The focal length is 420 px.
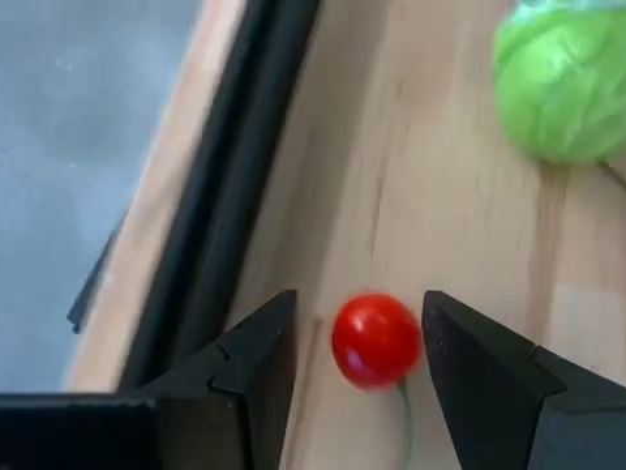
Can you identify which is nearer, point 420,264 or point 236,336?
point 236,336

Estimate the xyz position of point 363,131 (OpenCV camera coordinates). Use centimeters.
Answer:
(1.6, -3.4, 13.7)

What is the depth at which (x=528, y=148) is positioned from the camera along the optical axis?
12.0cm

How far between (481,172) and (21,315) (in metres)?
1.127

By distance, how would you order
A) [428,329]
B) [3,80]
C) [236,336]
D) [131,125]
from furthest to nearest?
[3,80] → [131,125] → [428,329] → [236,336]

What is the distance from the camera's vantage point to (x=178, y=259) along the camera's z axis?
116 millimetres

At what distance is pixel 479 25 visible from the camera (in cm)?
14.2

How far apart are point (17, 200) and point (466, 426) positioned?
123.1 cm

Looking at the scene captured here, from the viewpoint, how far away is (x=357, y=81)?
0.464ft

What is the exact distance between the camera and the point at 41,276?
0.994 m

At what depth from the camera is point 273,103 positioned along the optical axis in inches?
5.17

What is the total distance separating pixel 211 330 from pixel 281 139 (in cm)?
6.5

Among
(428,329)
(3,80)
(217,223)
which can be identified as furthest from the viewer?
(3,80)

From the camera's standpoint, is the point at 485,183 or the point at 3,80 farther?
the point at 3,80

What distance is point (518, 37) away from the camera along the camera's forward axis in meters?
0.112

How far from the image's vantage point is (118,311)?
129 mm

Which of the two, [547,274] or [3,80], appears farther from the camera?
[3,80]

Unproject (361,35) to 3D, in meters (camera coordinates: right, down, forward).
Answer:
(0.017, -0.069, 0.146)

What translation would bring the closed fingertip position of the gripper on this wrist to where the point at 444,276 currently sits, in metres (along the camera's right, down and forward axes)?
(0.024, -0.008, 0.014)

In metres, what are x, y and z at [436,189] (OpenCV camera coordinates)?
(0.038, -0.014, 0.130)

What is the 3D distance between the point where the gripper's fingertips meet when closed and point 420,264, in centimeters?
2.6

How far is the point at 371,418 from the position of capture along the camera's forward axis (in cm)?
11.6

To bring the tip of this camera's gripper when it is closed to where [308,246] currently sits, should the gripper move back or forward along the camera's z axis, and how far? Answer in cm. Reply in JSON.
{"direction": "forward", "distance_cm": 2.1}

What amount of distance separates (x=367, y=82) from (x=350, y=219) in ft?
0.157

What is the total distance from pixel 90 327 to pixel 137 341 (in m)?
0.028

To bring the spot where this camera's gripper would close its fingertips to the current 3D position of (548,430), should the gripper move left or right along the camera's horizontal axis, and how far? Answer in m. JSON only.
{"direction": "right", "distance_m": 0.017}

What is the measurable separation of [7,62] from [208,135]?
1369 millimetres
